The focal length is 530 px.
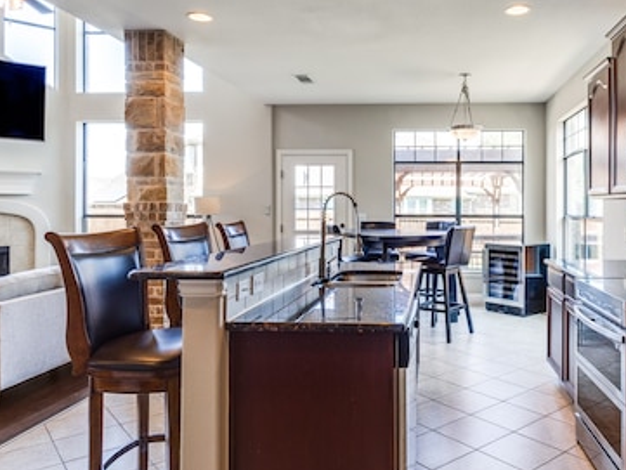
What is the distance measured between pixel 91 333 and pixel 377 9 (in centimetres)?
263

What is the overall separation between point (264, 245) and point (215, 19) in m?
1.86

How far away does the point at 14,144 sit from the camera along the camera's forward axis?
7.37m

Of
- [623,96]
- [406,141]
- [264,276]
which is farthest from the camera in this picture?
[406,141]

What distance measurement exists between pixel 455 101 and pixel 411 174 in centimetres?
110

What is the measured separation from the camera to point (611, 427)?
7.09ft

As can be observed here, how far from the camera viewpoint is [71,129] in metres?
7.86

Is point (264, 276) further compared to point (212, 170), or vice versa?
point (212, 170)

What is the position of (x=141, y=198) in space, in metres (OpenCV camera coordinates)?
(-1.32, -0.29, 4.52)

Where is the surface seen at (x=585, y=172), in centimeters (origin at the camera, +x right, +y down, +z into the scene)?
(272, -63, 493)

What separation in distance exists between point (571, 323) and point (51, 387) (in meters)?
3.59

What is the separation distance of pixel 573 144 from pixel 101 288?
506 cm

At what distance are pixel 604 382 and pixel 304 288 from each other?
1.47m

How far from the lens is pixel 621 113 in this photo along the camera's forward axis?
280 centimetres

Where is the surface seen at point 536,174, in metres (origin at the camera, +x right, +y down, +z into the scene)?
(2.94, -0.80, 6.57)

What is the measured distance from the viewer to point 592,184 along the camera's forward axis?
11.1ft

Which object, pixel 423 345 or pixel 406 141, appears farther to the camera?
pixel 406 141

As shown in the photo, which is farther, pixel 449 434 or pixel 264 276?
pixel 449 434

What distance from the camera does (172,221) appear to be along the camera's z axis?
15.0ft

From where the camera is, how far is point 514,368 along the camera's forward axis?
3.96m

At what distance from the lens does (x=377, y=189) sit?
7019 millimetres

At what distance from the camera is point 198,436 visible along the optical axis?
193 cm

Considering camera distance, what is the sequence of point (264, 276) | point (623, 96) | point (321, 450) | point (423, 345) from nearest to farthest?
point (321, 450), point (264, 276), point (623, 96), point (423, 345)
